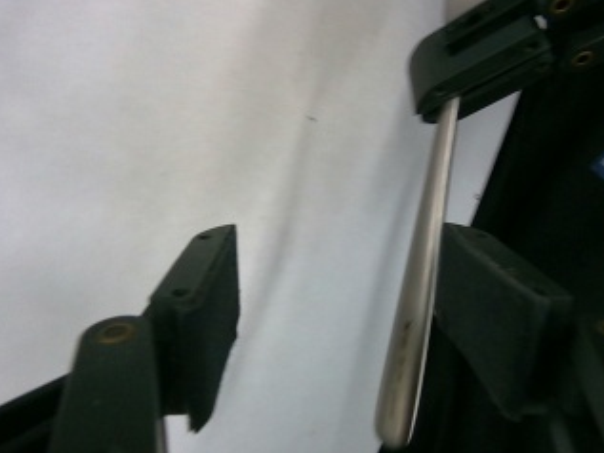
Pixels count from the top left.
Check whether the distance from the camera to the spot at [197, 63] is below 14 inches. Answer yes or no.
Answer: yes
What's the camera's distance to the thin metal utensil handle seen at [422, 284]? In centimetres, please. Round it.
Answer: about 12 centimetres
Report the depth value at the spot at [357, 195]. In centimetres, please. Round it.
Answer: about 20 centimetres
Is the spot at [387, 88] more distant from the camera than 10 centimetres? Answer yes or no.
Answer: yes
